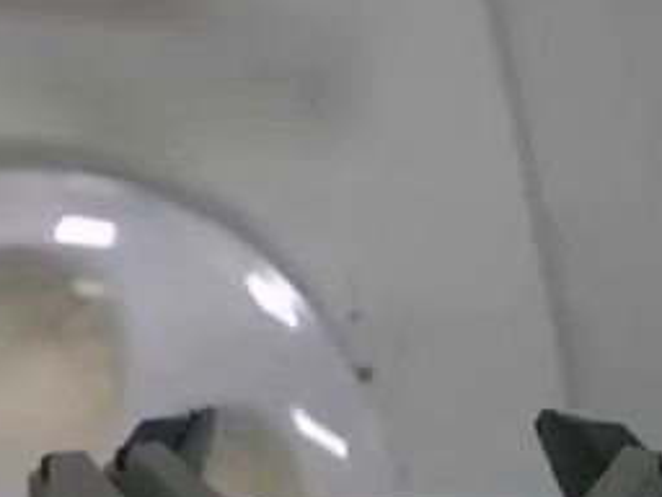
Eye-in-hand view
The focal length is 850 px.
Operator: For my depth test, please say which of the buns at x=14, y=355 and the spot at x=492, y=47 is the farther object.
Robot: spot at x=492, y=47
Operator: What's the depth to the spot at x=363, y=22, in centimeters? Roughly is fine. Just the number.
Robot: 45
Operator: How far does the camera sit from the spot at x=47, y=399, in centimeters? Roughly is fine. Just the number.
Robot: 35
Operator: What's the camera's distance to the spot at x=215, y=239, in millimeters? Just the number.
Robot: 388
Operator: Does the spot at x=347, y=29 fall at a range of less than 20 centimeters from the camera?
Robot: nope
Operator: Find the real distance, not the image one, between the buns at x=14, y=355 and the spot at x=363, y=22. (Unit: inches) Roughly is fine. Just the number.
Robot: 10
